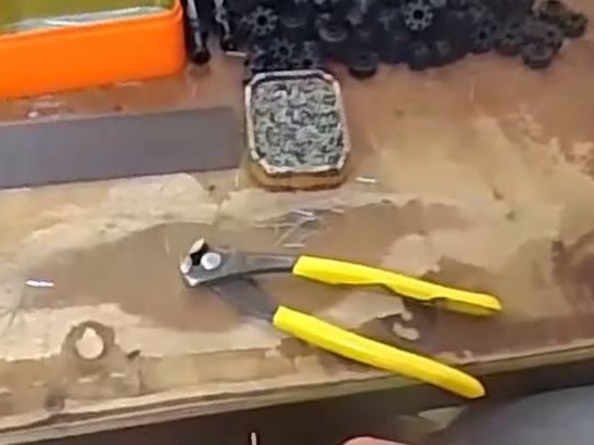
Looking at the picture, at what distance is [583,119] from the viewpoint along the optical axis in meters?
0.531

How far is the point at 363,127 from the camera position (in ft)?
1.720

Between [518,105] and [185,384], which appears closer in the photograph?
[185,384]

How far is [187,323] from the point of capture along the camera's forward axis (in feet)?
1.408

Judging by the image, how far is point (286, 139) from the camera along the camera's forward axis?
1.633 feet

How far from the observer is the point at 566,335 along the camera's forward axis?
0.426 meters

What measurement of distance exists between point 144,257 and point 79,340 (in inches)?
2.40

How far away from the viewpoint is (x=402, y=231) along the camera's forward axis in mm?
473

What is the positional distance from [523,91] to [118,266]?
0.292m

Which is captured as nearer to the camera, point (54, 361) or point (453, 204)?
point (54, 361)

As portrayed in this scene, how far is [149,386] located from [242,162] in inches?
6.22

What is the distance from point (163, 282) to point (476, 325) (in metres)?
0.169

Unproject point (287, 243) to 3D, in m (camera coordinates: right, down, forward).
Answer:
(-0.006, 0.012, 0.464)

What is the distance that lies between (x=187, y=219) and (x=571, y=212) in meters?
0.225

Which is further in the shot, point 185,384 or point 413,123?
point 413,123

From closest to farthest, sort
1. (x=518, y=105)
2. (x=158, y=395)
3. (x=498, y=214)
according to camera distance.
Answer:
1. (x=158, y=395)
2. (x=498, y=214)
3. (x=518, y=105)

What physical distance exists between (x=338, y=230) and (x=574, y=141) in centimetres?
16.8

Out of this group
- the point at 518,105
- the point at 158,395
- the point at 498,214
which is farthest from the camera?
the point at 518,105

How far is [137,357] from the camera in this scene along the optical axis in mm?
413

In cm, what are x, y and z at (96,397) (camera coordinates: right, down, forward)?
(-10.0, 8.7, 40.0)

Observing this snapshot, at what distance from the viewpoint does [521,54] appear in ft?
1.839

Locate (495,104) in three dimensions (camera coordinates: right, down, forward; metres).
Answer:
(0.131, -0.078, 0.540)

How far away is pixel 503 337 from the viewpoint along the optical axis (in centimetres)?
42.7
